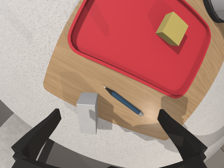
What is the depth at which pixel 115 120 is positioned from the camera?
21.1cm

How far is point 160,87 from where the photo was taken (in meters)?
0.185

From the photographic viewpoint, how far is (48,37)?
5.80 inches

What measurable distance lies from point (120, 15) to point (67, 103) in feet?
0.598

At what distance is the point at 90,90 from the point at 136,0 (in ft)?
0.564

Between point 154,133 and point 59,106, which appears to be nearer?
point 59,106

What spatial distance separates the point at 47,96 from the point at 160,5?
26.9cm

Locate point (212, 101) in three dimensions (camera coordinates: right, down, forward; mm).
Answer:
(296, 50, 213)

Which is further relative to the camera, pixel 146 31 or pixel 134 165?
pixel 134 165

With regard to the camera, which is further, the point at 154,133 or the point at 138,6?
the point at 154,133

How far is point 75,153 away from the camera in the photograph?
1230mm

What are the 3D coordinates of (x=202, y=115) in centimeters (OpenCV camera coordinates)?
(27.2, 9.4, 22.9)

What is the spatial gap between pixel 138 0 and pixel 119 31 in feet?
0.205

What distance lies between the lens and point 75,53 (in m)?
0.160

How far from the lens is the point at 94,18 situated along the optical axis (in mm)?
139

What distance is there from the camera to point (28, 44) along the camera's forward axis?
147 millimetres

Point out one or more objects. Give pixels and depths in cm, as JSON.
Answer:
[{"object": "block", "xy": [172, 29], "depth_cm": 12.4}, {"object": "box", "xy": [88, 112], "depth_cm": 15.4}, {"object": "pen", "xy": [124, 101], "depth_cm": 18.5}, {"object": "tray", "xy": [138, 43], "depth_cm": 15.5}]

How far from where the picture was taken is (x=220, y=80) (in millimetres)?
189
